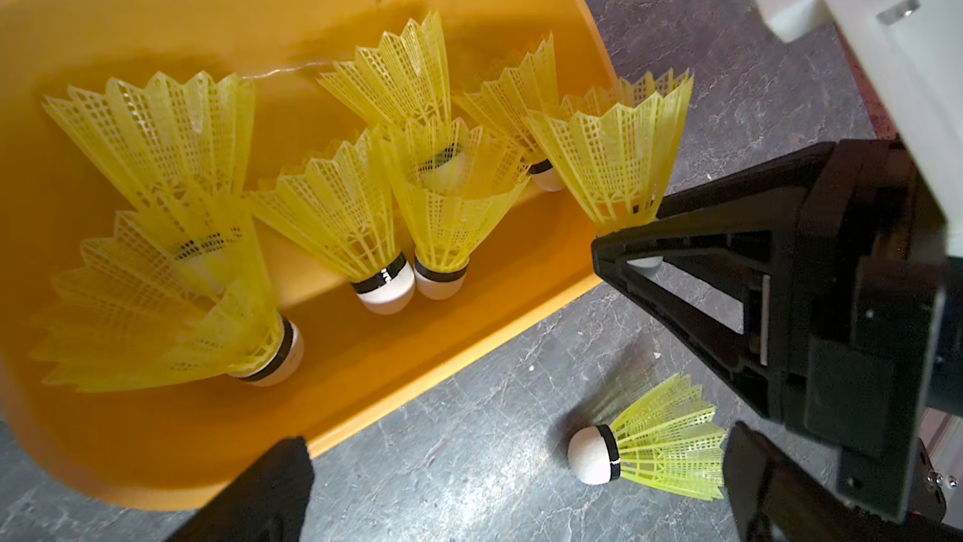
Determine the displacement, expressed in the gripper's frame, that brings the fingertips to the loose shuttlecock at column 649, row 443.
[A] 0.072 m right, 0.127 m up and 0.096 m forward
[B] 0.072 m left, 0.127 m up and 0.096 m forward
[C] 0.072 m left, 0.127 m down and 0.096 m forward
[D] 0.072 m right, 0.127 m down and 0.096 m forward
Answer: D
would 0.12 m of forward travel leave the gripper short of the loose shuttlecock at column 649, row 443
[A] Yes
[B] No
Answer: B
